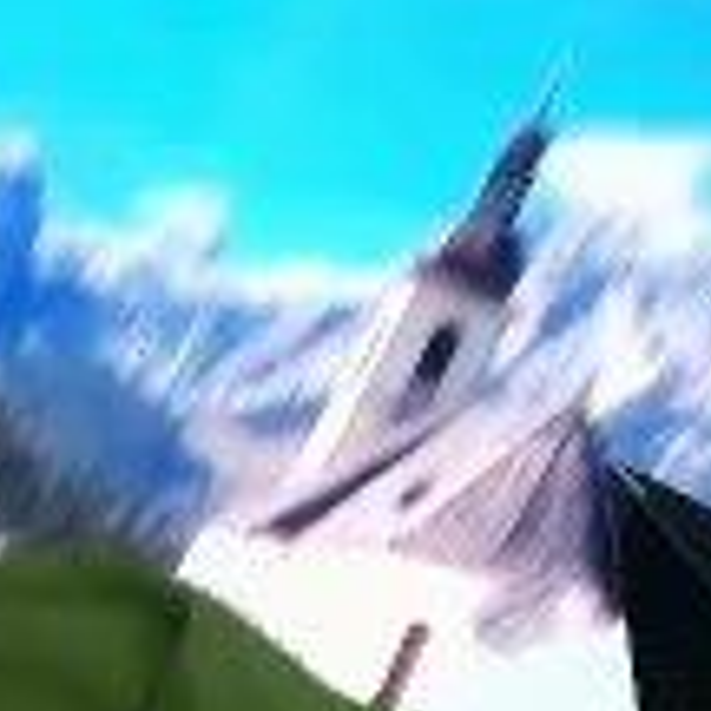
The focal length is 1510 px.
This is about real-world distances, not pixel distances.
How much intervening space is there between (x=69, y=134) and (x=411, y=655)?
0.377 m

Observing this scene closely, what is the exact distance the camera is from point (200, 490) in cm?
67.9

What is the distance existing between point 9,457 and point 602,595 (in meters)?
0.280

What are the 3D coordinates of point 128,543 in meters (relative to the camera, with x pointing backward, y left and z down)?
(-0.665, 0.100, 0.083)

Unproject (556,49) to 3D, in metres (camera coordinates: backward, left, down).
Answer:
(-0.818, -0.108, -0.165)

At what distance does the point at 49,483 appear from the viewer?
0.691 metres

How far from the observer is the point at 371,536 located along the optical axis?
651mm

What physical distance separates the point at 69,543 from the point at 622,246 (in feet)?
0.969

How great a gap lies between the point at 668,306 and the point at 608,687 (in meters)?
0.198

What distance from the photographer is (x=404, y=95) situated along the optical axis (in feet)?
2.674

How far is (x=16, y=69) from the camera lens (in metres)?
0.874

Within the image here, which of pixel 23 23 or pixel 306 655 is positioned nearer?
pixel 306 655

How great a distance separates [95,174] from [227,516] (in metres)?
0.239

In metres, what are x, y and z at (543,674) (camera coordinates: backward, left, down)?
(-0.595, -0.073, 0.124)

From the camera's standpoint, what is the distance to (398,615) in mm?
626

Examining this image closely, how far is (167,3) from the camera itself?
890 mm

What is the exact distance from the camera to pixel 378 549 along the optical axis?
647mm

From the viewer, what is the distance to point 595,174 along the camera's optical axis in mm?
761

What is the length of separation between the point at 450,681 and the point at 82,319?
0.273 meters
